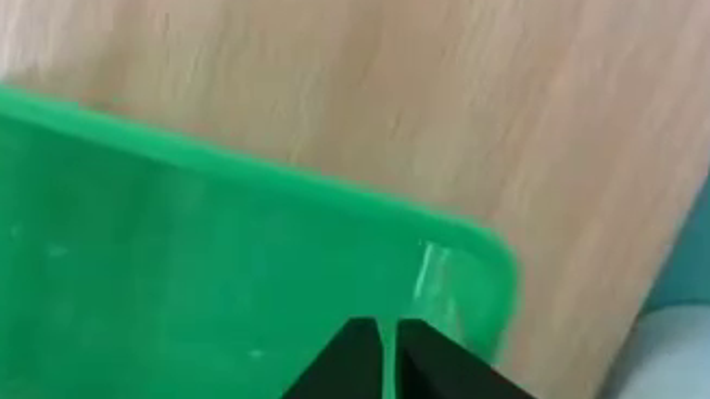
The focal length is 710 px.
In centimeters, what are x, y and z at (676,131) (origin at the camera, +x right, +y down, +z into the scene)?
(7.2, -1.5, 16.2)

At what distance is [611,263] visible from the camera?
0.170 meters

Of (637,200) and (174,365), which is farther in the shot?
(174,365)

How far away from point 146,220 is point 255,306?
0.039 meters

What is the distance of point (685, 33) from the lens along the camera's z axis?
15.9 centimetres

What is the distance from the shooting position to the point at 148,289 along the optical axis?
201 millimetres

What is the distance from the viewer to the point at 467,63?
0.171 m

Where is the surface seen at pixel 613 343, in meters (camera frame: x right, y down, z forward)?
(0.063, 0.035, 0.173)

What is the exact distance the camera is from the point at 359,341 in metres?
0.096

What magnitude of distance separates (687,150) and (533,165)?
0.034 meters

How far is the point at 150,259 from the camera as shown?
0.653 ft

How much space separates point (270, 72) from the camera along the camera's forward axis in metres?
0.183

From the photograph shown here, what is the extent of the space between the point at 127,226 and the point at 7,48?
0.062 metres

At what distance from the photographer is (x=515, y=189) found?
0.173 meters

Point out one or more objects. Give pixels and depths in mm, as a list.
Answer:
- green basket [57,306]: 208 mm

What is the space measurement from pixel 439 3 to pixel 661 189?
0.067 metres

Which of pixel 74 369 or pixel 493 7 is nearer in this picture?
pixel 493 7
